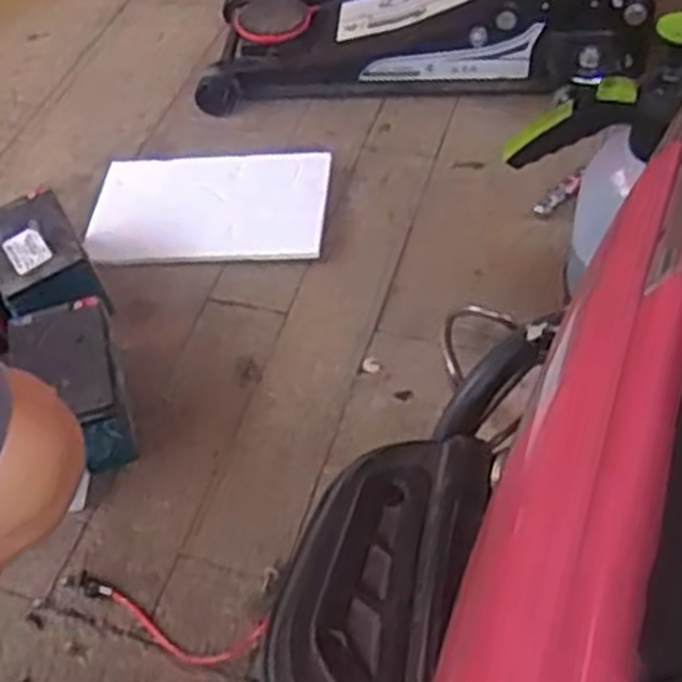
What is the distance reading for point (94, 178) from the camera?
1219mm

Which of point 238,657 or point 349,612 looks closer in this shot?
point 349,612

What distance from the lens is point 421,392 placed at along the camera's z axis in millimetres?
967

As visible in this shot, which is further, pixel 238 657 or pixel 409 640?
pixel 238 657

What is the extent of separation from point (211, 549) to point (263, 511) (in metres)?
0.060

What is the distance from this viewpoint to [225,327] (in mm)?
1037

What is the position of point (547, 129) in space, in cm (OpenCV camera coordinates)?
(18.6, -19.1, 84.3)

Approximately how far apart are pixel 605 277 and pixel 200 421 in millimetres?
642

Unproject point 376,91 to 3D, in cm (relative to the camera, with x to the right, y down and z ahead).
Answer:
(4.8, -34.0, 125.7)

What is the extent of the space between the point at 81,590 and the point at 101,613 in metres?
0.030

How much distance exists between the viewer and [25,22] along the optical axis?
4.634 ft

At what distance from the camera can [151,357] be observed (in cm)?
101.8

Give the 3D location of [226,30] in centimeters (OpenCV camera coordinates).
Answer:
(-17.4, -47.4, 138.6)

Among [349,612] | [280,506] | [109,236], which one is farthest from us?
[109,236]

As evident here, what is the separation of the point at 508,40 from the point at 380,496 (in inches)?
31.97

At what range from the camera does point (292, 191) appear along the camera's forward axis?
1134 millimetres

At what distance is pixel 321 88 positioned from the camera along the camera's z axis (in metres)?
1.258

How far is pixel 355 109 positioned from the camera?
122.6 cm

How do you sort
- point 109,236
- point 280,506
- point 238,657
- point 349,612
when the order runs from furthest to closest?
point 109,236 > point 280,506 > point 238,657 > point 349,612

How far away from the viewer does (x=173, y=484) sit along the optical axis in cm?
93.1

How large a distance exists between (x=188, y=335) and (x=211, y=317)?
3.5 centimetres

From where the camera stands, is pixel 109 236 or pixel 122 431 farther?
pixel 109 236

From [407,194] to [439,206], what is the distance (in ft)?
0.155
